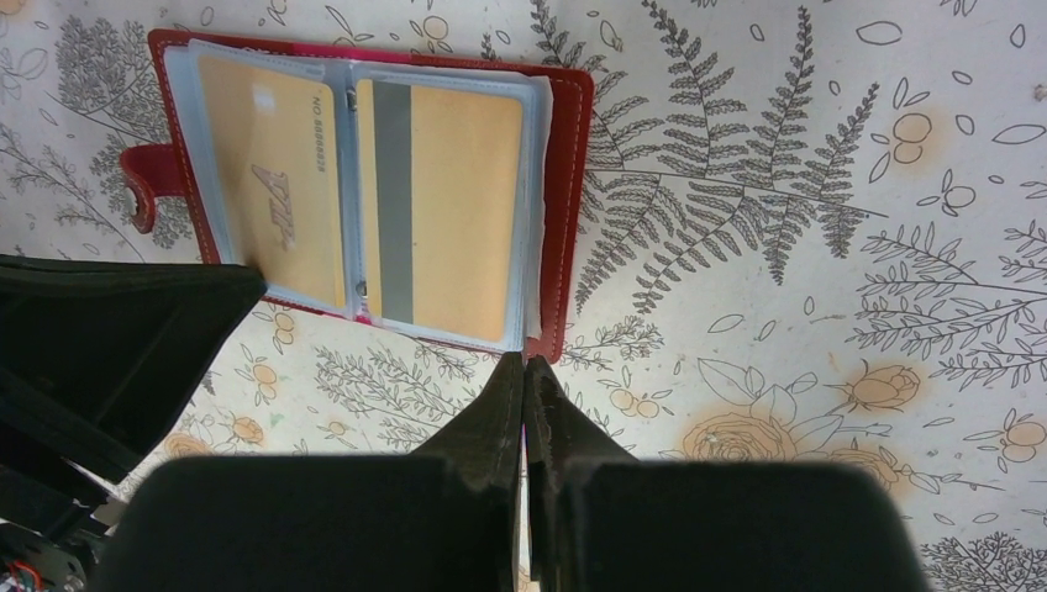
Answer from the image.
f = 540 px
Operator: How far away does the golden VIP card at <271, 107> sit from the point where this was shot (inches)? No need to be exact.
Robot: Roughly 7 inches
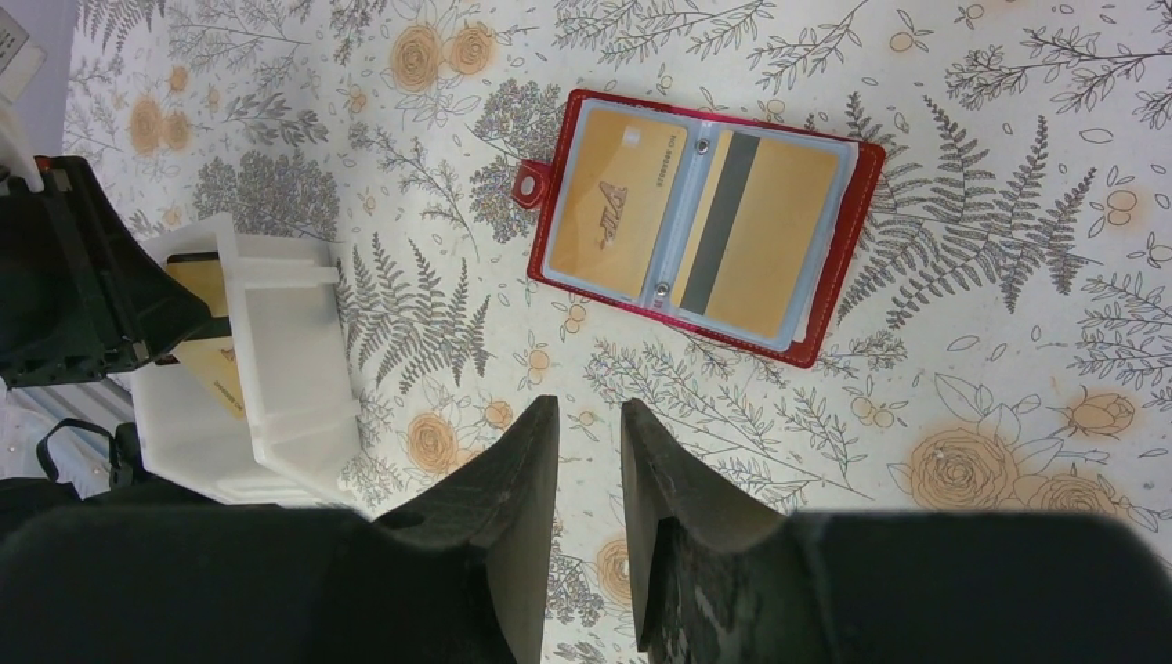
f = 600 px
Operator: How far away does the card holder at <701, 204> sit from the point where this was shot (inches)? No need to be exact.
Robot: Roughly 11 inches
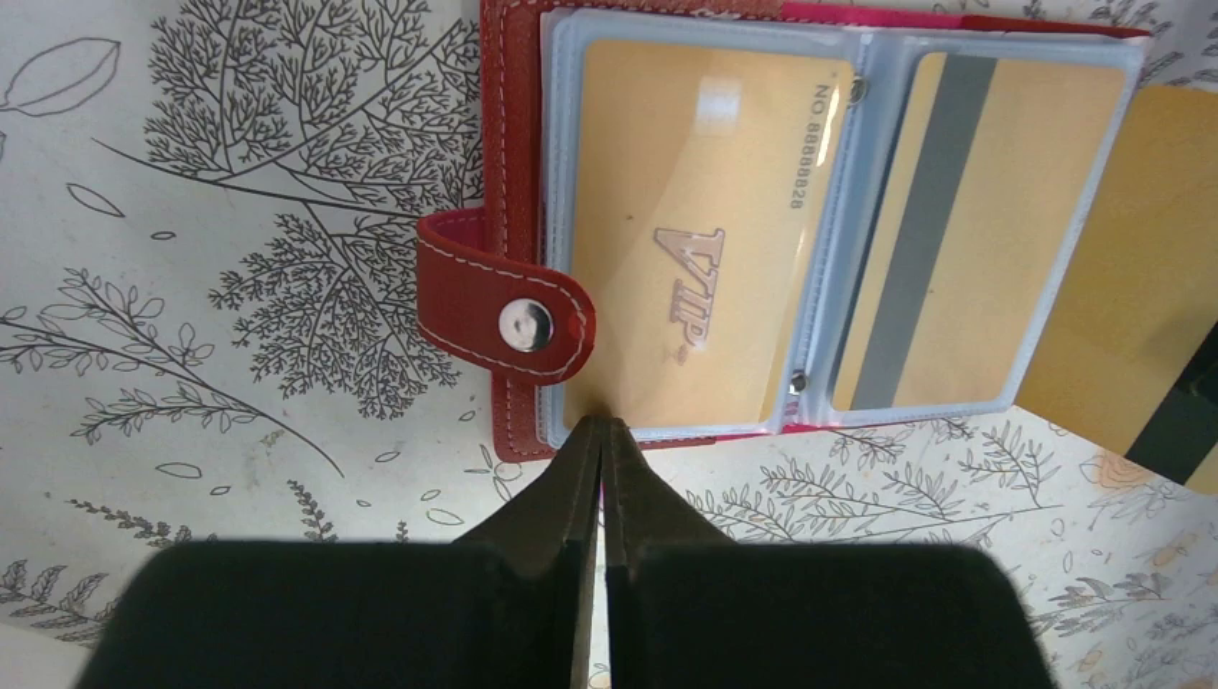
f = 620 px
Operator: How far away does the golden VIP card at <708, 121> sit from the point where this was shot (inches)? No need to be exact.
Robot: Roughly 5 inches
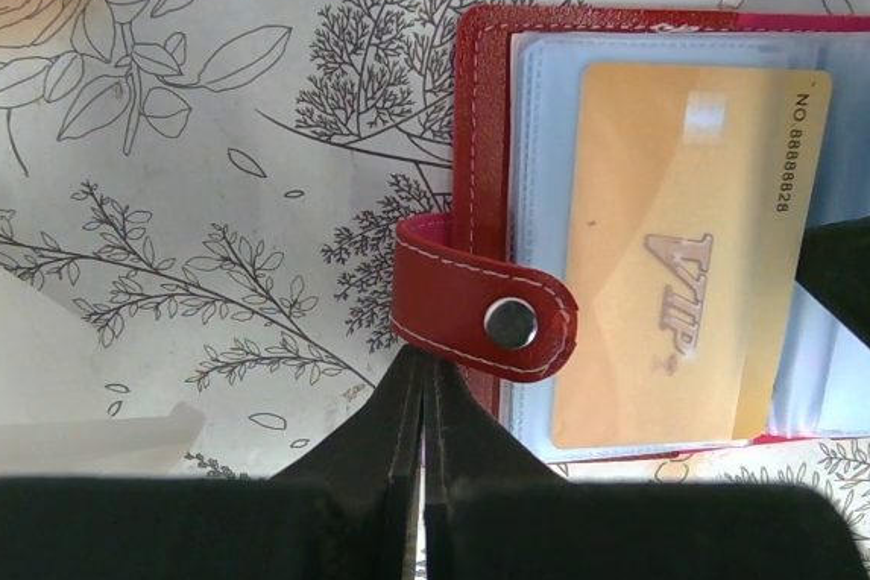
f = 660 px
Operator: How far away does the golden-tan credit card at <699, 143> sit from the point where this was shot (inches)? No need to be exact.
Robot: Roughly 5 inches
